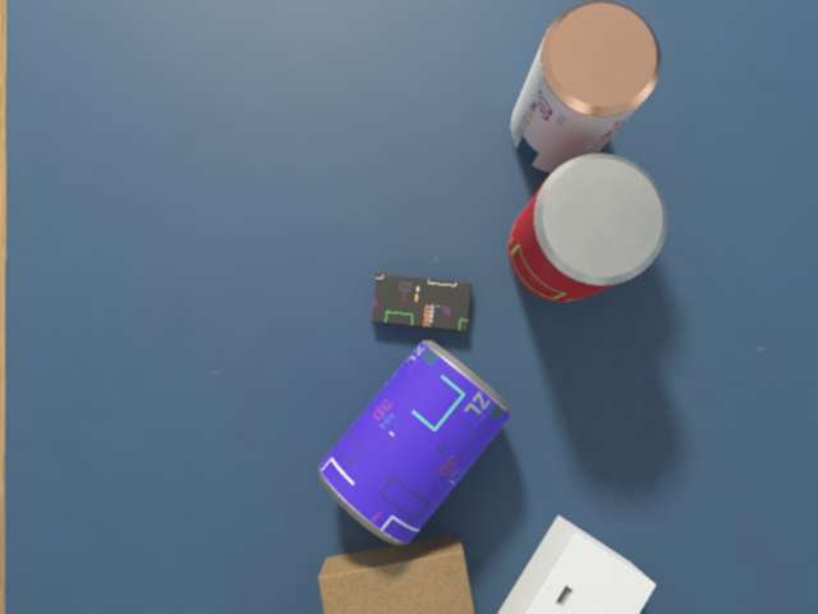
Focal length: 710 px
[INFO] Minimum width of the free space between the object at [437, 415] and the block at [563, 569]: 7.3 centimeters
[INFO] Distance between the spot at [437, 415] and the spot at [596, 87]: 20.3 centimeters
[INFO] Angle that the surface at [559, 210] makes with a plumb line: 90°
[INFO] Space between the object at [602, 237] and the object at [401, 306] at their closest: 3.1 centimeters
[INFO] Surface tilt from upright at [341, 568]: 1°
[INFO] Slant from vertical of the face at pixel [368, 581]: 90°
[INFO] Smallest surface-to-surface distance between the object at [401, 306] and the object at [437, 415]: 1.5 centimeters
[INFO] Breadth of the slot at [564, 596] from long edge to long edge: 0.6 centimeters
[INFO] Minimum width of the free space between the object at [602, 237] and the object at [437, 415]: 7.2 centimeters
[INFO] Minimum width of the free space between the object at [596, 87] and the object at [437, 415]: 14.4 centimeters
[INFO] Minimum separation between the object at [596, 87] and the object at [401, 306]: 9.4 centimeters
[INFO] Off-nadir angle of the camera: 5°
